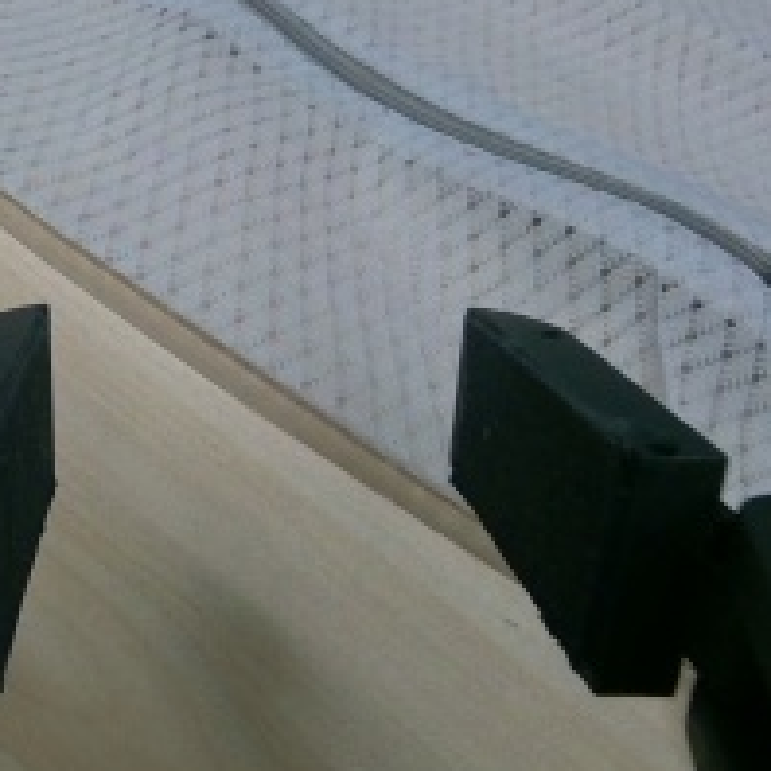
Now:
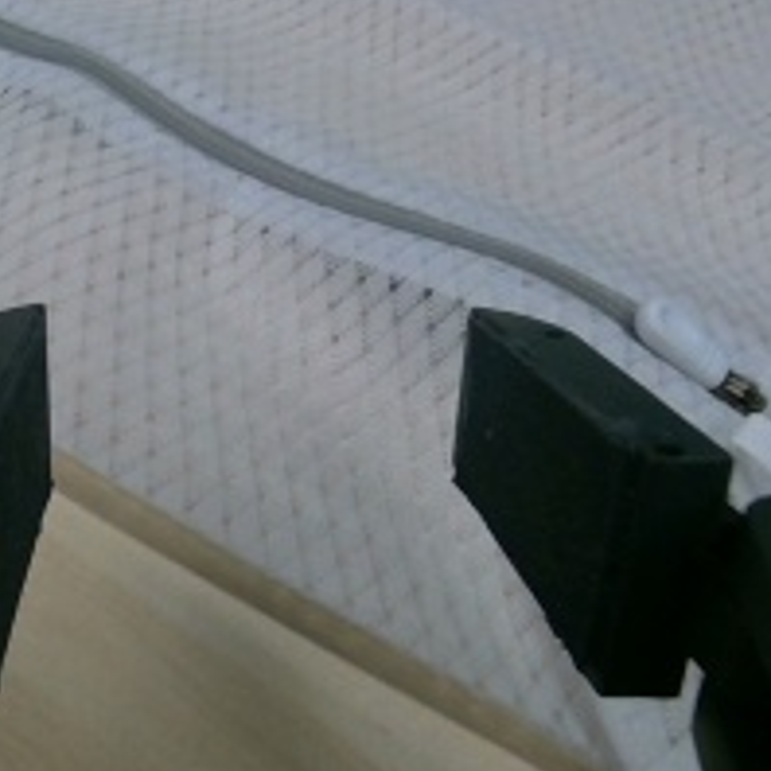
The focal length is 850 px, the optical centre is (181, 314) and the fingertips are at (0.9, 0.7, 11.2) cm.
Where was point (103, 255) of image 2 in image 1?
[260, 169]
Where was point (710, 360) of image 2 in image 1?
out of view
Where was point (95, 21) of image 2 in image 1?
out of view
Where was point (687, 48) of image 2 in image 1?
out of view
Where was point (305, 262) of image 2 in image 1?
[449, 194]
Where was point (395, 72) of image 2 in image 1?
[535, 24]
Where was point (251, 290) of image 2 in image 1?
[395, 215]
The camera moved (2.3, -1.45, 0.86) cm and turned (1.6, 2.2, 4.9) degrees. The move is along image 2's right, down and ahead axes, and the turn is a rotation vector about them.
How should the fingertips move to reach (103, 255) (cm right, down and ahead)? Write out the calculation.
In image 1: (260, 169)
Lens distortion: small
Corrected for the turn = (260, 169) rotated by (-1.6, -2.2, -4.9) degrees = (215, 189)
Disparity in x = 215 - 103 = 112 px
Pixels from centre = 215 - 181 = 34 px
Depth = (focal length * move right - pixels from centre * move ahead) / disparity = (850 * 2.3 - 34 * 0.86) / 112 = (1955 - 29.24) / 112 = 1925.76 / 112 = 17.2 cm
Right of the camera = (x - centre x) * depth / focal length = (103 - 181) * 17.2 / 850 = -1.6 cm
Down from the camera = (y - centre y) * depth / focal length = (255 - 314) * 17.2 / 850 = -1.2 cm
From the fingertips = (right, down, depth) - fingertips = (-1.6, -1.2, 17.2) - (0.9, 0.7, 11.2) = (-2.5, -1.9, 6.0) cm
Is that point where the fingertips would close? no
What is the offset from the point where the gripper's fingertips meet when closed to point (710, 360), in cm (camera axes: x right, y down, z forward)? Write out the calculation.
In image 1: out of view, so can't triangulate
Estimated depth ≈ 16.5 cm
Right of the camera = (x - centre x) * depth / focal length = (710 - 181) * 16.5 / 850 = 10.3 cm
Down from the camera = (y - centre y) * depth / focal length = (360 - 314) * 16.5 / 850 = 0.9 cm
From the fingertips = (right, down, depth) - fingertips = (10.3, 0.9, 16.5) - (0.9, 0.7, 11.2) = (9.4, 0.2, 5.3) cm
Is that point where the fingertips would close? no
